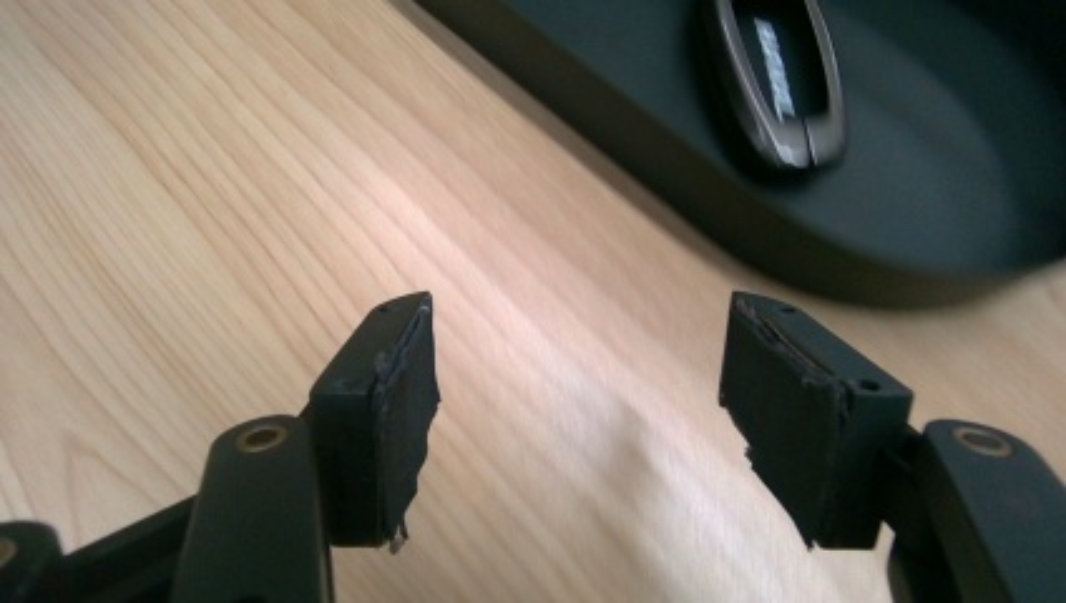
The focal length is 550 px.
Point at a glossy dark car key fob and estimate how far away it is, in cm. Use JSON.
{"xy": [768, 33], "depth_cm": 17.7}
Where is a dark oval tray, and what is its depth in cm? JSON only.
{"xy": [931, 219], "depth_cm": 17.2}
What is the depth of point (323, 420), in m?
0.07
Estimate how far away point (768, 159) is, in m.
0.17
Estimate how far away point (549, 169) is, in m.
0.18
